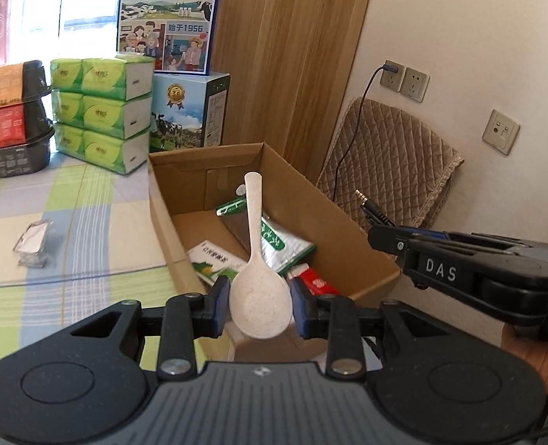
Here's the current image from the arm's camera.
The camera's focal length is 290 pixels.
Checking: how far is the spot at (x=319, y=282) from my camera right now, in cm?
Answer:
37.7
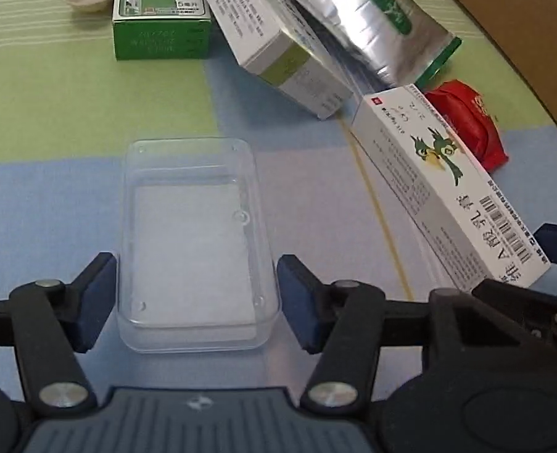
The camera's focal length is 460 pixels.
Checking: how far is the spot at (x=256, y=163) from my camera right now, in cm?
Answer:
22.4
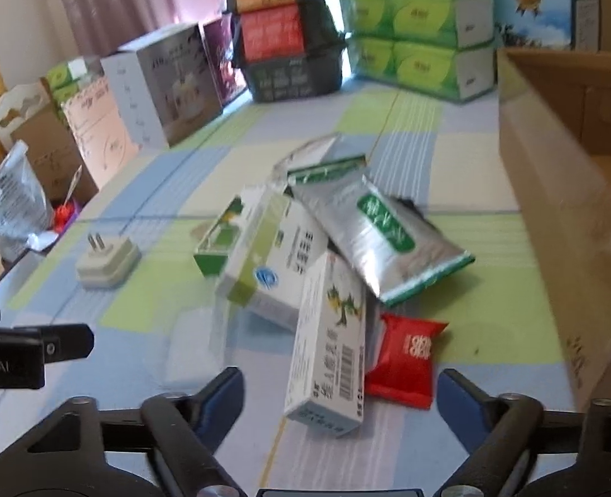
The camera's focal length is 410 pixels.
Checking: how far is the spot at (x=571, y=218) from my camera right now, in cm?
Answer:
21.0
